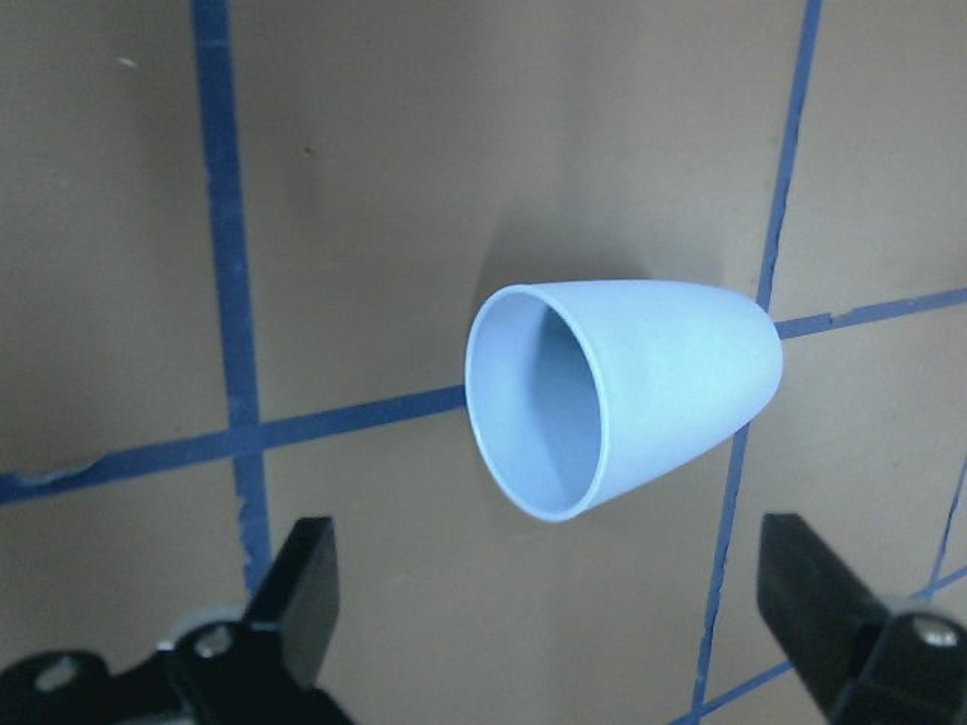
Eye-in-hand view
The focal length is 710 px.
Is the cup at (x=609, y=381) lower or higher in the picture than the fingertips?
higher
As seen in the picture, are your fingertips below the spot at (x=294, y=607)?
no
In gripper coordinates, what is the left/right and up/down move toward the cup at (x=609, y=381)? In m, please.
right: 0.02 m, up: 0.02 m
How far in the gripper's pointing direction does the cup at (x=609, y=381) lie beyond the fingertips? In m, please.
0.05 m
